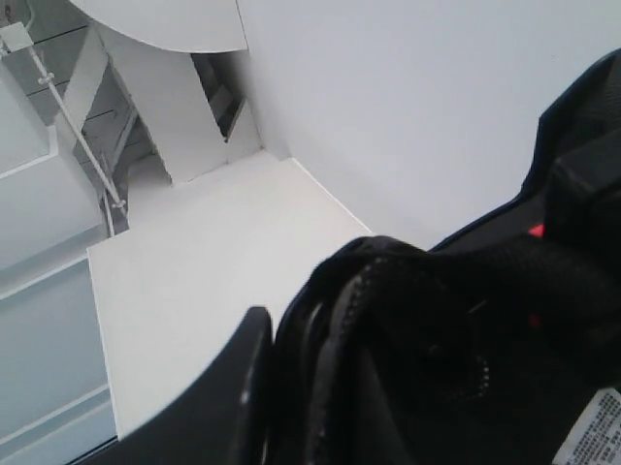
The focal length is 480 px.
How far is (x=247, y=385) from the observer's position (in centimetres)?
7.9

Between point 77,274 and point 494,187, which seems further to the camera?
point 77,274

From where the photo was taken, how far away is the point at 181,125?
1.681 metres

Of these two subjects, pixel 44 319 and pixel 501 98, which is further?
pixel 44 319

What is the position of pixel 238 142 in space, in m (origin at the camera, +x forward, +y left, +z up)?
(1.799, 0.267, 0.257)

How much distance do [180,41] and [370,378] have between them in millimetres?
1437

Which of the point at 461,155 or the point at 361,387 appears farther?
the point at 461,155

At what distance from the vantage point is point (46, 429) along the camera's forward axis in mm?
2177

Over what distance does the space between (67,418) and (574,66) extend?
2423 millimetres

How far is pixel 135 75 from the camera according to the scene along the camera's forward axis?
4.979 feet

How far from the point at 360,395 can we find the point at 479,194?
82.5cm

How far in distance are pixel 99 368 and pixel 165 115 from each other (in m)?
1.185

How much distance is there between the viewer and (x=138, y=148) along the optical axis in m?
1.891

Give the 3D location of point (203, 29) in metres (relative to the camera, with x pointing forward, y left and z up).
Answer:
(1.373, 0.302, 0.519)

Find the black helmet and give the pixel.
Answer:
(457, 340)

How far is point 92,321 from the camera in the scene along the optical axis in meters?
1.920

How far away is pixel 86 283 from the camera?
5.925 feet

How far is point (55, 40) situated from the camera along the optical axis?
1.607 meters

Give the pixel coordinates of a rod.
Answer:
(78, 126)
